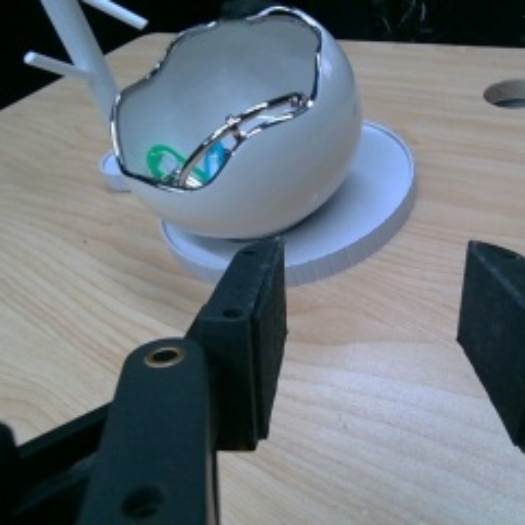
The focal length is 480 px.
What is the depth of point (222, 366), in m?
0.074
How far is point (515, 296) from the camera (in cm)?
8.0
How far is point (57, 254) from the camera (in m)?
0.322
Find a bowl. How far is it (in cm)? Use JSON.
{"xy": [239, 121], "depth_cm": 20.5}
